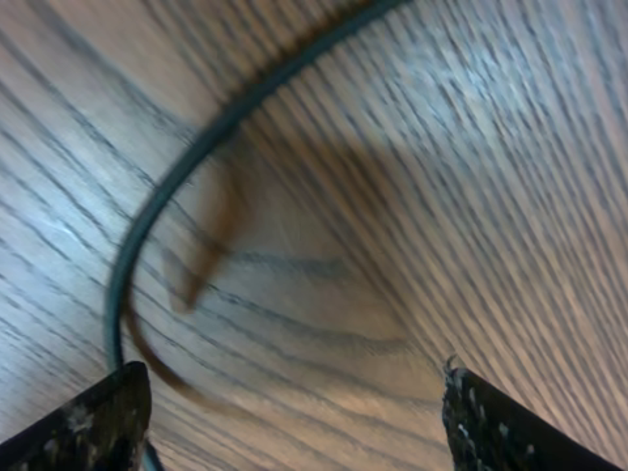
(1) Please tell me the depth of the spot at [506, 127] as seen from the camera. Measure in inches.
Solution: 3.5 inches.
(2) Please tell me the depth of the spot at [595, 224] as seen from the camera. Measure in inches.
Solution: 3.9 inches.
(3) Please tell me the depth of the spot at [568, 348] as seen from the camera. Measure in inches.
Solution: 4.6 inches.
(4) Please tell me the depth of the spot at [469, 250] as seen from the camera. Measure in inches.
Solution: 4.0 inches.
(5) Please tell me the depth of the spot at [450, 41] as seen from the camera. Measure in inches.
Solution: 3.2 inches.
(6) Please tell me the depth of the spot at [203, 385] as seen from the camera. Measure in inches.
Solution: 4.7 inches.
